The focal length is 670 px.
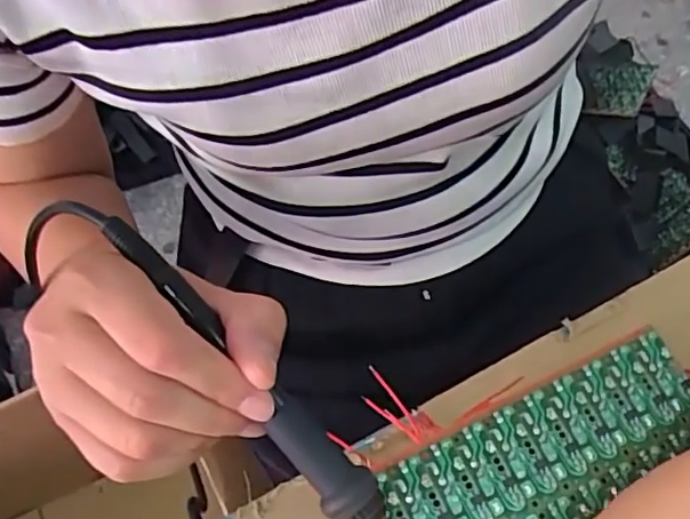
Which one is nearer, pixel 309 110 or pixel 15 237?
pixel 309 110

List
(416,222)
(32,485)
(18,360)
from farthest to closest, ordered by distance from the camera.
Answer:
(18,360), (32,485), (416,222)

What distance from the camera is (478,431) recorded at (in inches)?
11.25

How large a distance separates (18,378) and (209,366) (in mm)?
1017

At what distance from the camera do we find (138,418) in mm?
221

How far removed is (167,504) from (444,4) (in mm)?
963

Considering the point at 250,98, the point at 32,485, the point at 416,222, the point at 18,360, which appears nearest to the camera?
the point at 250,98

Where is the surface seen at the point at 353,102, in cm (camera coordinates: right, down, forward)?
(0.5, -6.7, 29.9)

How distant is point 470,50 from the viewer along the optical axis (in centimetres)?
28.6

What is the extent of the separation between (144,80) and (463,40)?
0.14 meters

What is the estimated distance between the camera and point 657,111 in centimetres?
92.4

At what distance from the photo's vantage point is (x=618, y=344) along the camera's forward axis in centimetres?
30.2

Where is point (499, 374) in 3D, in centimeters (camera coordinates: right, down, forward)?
(7.8, 5.8, 32.5)

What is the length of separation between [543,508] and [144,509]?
2.940 ft

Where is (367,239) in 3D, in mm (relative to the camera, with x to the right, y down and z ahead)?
(15, -11, 416)

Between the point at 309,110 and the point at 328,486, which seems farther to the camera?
the point at 309,110

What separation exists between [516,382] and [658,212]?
62.6 centimetres

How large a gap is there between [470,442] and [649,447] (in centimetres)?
7.9

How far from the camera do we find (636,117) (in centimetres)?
87.8

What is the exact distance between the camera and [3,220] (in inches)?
16.30

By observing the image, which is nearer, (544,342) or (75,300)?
(75,300)

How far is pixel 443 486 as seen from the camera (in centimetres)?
27.5

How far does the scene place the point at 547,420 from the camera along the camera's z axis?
0.938ft
